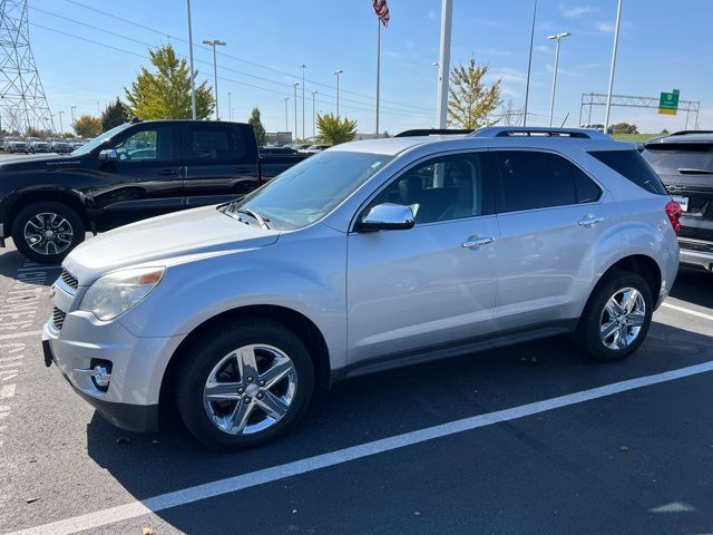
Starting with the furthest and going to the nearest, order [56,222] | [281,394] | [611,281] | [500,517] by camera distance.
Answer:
[56,222]
[611,281]
[281,394]
[500,517]

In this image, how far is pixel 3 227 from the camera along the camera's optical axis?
299 inches

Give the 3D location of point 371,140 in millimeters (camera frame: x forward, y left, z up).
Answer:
(4371, -116, 974)

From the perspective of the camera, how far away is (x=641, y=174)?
4.66m

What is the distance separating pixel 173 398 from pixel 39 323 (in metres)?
2.90

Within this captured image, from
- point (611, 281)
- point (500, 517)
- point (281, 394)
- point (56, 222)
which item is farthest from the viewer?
point (56, 222)

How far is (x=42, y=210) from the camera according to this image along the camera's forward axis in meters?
7.73

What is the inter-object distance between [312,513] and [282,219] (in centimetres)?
177

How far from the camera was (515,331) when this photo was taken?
413 cm

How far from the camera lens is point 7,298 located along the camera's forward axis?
6270 mm

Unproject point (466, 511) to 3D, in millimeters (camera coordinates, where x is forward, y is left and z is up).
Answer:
(2773, -536, -1190)

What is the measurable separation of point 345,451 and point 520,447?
1.04 meters

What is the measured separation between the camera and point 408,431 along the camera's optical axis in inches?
139

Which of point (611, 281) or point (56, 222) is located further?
point (56, 222)

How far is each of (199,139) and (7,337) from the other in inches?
170

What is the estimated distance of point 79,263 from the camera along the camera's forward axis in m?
3.31

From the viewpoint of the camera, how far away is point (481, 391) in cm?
411

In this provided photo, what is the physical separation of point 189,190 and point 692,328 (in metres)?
6.66

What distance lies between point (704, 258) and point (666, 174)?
3.64 ft

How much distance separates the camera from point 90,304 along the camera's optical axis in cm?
303

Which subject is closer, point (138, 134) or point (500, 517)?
point (500, 517)

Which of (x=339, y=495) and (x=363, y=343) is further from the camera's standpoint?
(x=363, y=343)

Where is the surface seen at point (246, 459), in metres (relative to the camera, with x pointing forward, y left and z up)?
(3.22, 0.62, -1.09)
